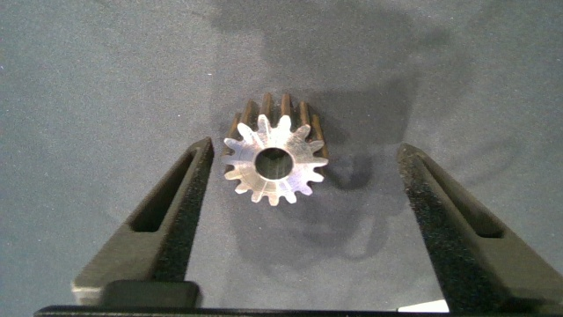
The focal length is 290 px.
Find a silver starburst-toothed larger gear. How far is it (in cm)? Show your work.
Location: (273, 158)
Opposite edges: (221, 157), (323, 141)
Apparent size = √((323 − 221)² + (157 − 141)²) = 103 px
Actual size ≈ 4.0 cm
Depth = focal length × actual size ÷ apparent size = 290 × 4.0 ÷ 103 = 11.3 cm
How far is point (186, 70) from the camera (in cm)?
12.0
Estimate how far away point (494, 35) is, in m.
0.111
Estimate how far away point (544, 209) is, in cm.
15.5
